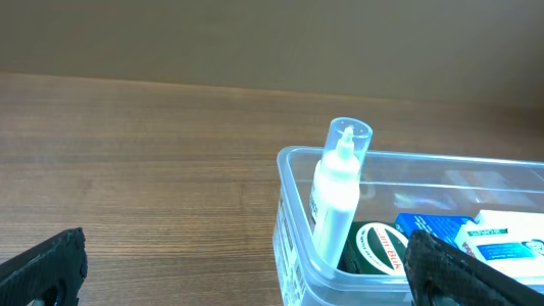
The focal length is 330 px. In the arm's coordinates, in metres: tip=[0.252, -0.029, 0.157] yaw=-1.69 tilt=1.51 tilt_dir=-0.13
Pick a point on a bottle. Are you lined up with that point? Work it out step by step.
Bottle: at (334, 201)
Spot straight below the gripper: below the picture
Gap right in the picture ≈ 0.071 m
Gap up in the picture ≈ 0.110 m
Picture right, in the arm's axes = (cos(yaw), sin(yaw)) = (cos(-1.69), sin(-1.69)) = (-0.119, -0.993)
Picture up, in the arm's axes = (-sin(yaw), cos(yaw)) = (0.993, -0.119)
Move = gap right · picture right + gap up · picture up = 0.071 · (-0.119, -0.993) + 0.110 · (0.993, -0.119) = (0.101, -0.084) m
New position = tip + move = (0.252, -0.029) + (0.101, -0.084) = (0.353, -0.113) m
Distance to move = √(0.101² + (-0.084)²) = 0.131 m
Lined up (within 0.02 m)? 0.131 ≥ 0.02, so no
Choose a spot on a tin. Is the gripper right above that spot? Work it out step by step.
Tin: at (379, 250)
Spot straight below the gripper: below the picture
Gap right in the picture ≈ 0.134 m
Gap up in the picture ≈ 0.129 m
Picture right, in the arm's axes = (cos(yaw), sin(yaw)) = (cos(-1.69), sin(-1.69)) = (-0.119, -0.993)
Picture up, in the arm's axes = (-sin(yaw), cos(yaw)) = (0.993, -0.119)
Move = gap right · picture right + gap up · picture up = 0.134 · (-0.119, -0.993) + 0.129 · (0.993, -0.119) = (0.112, -0.148) m
New position = tip + move = (0.252, -0.029) + (0.112, -0.148) = (0.364, -0.177) m
Distance to move = √(0.112² + (-0.148)²) = 0.186 m
Lined up (within 0.02 m)? 0.186 ≥ 0.02, so no
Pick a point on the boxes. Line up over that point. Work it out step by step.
Boxes: at (502, 236)
Spot straight below the gripper: below the picture
Gap right in the picture ≈ 0.227 m
Gap up in the picture ≈ 0.125 m
Picture right, in the arm's axes = (cos(yaw), sin(yaw)) = (cos(-1.69), sin(-1.69)) = (-0.119, -0.993)
Picture up, in the arm's axes = (-sin(yaw), cos(yaw)) = (0.993, -0.119)
Move = gap right · picture right + gap up · picture up = 0.227 · (-0.119, -0.993) + 0.125 · (0.993, -0.119) = (0.097, -0.240) m
New position = tip + move = (0.252, -0.029) + (0.097, -0.240) = (0.349, -0.269) m
Distance to move = √(0.097² + (-0.240)²) = 0.259 m
Lined up already (within 0.02 m)? 0.259 ≥ 0.02, so no
